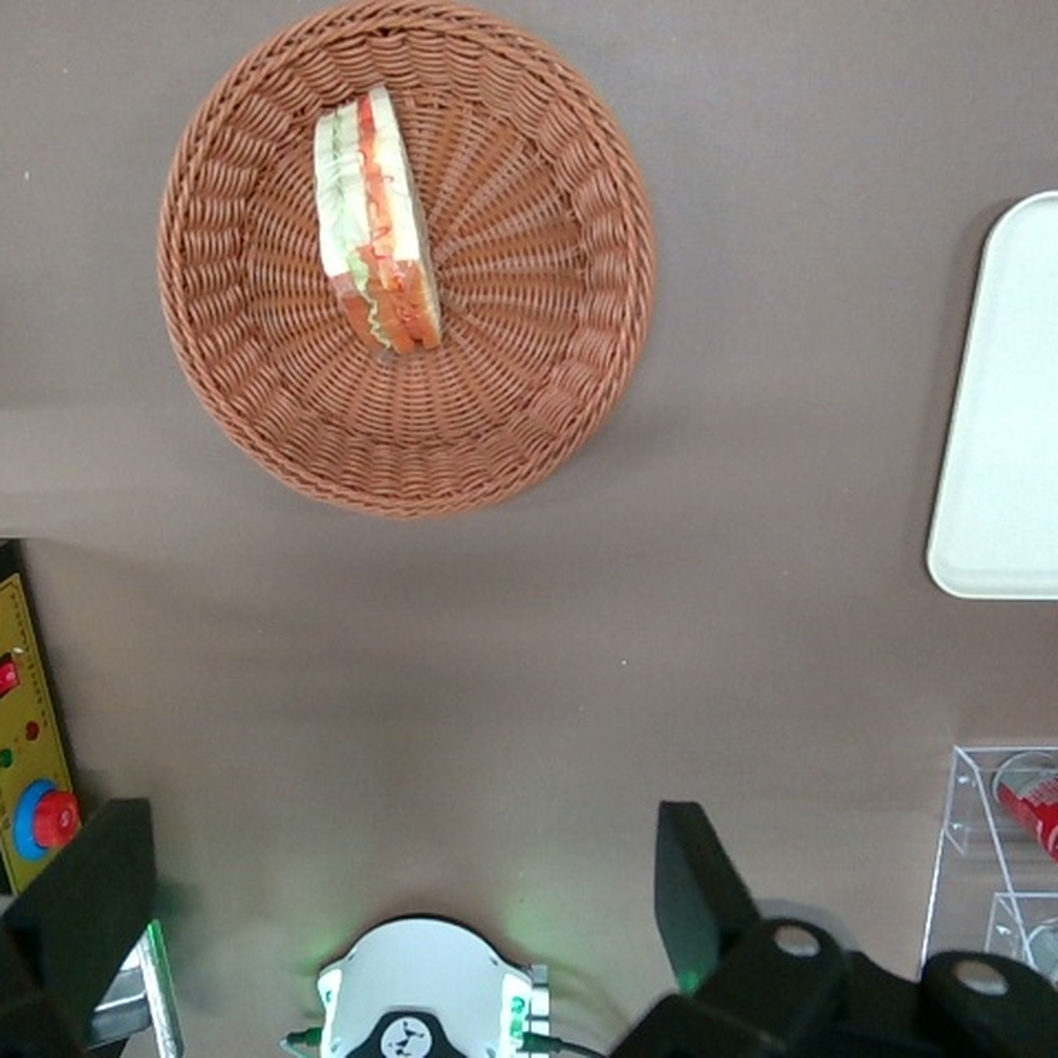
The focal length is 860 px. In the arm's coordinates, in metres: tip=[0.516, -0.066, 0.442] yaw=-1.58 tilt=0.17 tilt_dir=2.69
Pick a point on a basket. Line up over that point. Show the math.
Basket: pixel (514, 397)
Where the gripper would land: (499, 419)
Error right in the image ≈ 0.010 m
Error up in the image ≈ 0.014 m
Image right, in the arm's axes = (cos(yaw), sin(yaw)) = (cos(-1.58), sin(-1.58)) = (-0.009, -1.000)
Image up, in the arm's axes = (-sin(yaw), cos(yaw)) = (1.000, -0.009)
Move = error right × image right + error up × image up = 0.010 × (-0.009, -1.000) + 0.014 × (1.000, -0.009) = (0.014, -0.010) m
Target = tip + move = (0.516, -0.066) + (0.014, -0.010) = (0.530, -0.076) m
Distance to move = √(0.014² + (-0.010)²) = 0.017 m
Lined up before moving (within 0.02 m)? 0.017 < 0.02, so yes
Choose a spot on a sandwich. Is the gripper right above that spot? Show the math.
Sandwich: pixel (375, 221)
Where the gripper would land: (499, 419)
Error right in the image ≈ -0.060 m
Error up in the image ≈ 0.120 m
Image right, in the arm's axes = (cos(yaw), sin(yaw)) = (cos(-1.58), sin(-1.58)) = (-0.009, -1.000)
Image up, in the arm's axes = (-sin(yaw), cos(yaw)) = (1.000, -0.009)
Move = error right × image right + error up × image up = -0.060 × (-0.009, -1.000) + 0.120 × (1.000, -0.009) = (0.121, 0.059) m
Target = tip + move = (0.516, -0.066) + (0.121, 0.059) = (0.637, -0.007) m
Distance to move = √(0.121² + 0.059²) = 0.135 m
Lined up (within 0.02 m)? 0.135 ≥ 0.02, so no
